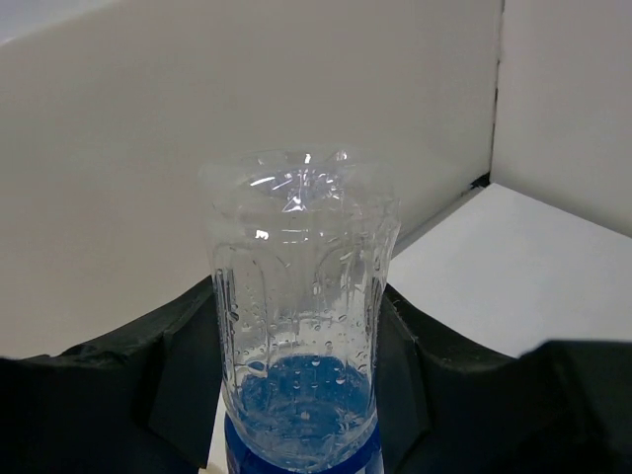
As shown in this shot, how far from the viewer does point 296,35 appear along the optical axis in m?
0.50

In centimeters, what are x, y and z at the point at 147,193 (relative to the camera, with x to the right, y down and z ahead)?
(-21.4, -6.0, 49.0)

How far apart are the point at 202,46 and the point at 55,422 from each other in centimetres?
47.0

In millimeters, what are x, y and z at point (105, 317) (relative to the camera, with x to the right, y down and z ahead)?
(-297, 108, 542)

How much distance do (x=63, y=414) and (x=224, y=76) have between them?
481 millimetres

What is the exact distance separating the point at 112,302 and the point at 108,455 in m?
0.54

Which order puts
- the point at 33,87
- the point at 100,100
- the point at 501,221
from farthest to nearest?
the point at 501,221, the point at 100,100, the point at 33,87

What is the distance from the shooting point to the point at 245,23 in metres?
0.46

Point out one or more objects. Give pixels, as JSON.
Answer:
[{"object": "bottle", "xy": [301, 297]}]

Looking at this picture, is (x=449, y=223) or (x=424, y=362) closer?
(x=424, y=362)

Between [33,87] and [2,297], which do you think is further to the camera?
[2,297]

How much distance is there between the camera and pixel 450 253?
0.77 meters

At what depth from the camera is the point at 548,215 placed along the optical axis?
0.78 m

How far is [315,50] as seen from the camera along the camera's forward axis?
0.52 metres

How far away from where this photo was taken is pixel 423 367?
6.9 cm

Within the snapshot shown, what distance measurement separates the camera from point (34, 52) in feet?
1.19

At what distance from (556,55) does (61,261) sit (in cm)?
81.7

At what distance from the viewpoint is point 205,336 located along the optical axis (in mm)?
110
